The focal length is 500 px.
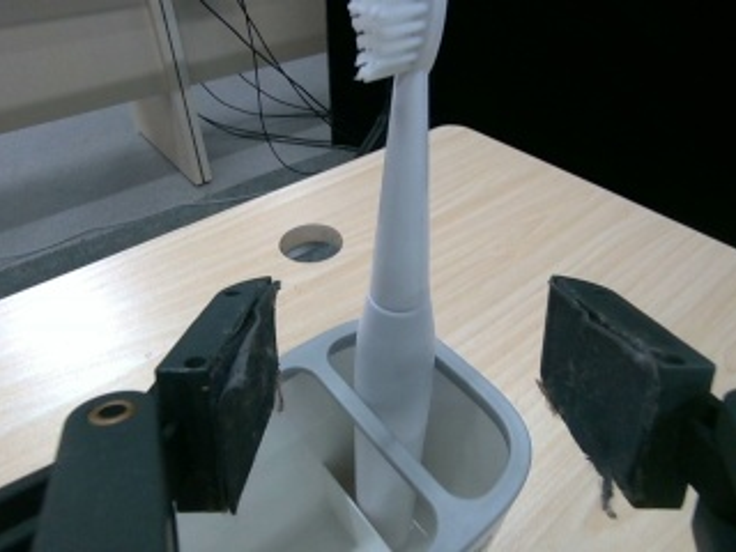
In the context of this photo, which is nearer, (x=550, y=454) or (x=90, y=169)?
(x=550, y=454)

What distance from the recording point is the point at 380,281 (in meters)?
0.124

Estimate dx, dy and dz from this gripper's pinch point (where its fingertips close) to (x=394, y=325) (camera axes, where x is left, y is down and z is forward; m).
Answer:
(0.004, 0.005, 0.015)

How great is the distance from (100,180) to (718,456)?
183.4cm

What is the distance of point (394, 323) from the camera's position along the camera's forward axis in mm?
128

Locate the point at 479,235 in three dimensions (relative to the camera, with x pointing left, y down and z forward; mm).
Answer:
(-90, -33, 403)

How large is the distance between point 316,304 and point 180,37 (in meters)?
1.233

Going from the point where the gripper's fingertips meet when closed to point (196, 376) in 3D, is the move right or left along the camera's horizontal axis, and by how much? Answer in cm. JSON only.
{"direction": "left", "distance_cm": 3.4}

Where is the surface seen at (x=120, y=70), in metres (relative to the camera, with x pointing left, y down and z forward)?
(0.611, -0.509, 1.232)

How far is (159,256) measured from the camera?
1.223 ft

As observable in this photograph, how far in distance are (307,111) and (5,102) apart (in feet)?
3.584

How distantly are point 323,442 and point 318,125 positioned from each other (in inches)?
72.97

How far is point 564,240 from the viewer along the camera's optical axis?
1.314ft

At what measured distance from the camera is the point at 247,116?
1.956m

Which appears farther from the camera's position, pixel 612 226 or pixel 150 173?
pixel 150 173

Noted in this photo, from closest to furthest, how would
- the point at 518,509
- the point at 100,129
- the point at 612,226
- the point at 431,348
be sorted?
the point at 431,348 < the point at 518,509 < the point at 612,226 < the point at 100,129

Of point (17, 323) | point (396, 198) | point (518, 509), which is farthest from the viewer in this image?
point (17, 323)

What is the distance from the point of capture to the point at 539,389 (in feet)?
0.954

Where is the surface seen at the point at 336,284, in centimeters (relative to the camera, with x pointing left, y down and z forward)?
(2.2, 0.6, 35.7)

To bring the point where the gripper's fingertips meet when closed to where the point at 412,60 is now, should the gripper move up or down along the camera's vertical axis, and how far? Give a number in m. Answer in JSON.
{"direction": "up", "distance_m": 0.052}

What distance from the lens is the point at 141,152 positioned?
175.2 cm

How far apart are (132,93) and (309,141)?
678 millimetres

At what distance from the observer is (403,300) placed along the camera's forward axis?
124mm

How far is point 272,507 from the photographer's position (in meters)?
0.199

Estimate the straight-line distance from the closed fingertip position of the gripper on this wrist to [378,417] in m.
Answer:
0.049

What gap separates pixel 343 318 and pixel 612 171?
0.724 metres
